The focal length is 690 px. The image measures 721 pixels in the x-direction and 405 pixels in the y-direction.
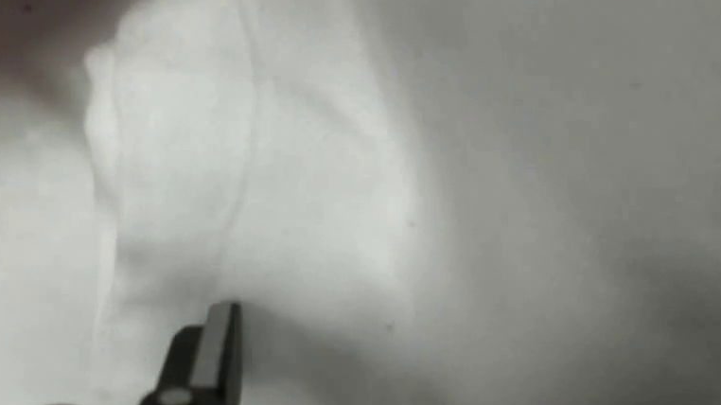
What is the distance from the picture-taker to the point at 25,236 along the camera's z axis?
0.16 m

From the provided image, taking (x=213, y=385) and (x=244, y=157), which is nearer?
(x=213, y=385)

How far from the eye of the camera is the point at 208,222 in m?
0.15

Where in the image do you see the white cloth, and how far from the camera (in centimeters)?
[259,147], 14.4 centimeters

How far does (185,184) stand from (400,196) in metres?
0.04

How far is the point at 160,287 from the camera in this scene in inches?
5.89

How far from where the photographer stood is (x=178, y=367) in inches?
4.88

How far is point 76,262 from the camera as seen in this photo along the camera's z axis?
0.16 meters

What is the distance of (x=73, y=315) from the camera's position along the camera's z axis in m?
0.16

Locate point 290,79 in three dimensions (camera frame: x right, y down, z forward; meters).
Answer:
(-0.014, -0.025, 0.142)

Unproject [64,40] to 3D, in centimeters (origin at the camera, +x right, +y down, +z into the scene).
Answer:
(-6.5, -3.6, 15.0)

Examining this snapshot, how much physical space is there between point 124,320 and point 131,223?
0.079 ft

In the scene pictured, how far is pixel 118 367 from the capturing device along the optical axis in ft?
0.51

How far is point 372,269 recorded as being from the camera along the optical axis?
0.15 m

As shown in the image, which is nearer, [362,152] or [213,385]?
[213,385]

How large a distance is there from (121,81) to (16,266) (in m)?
0.06

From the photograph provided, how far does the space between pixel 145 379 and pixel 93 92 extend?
0.218 ft
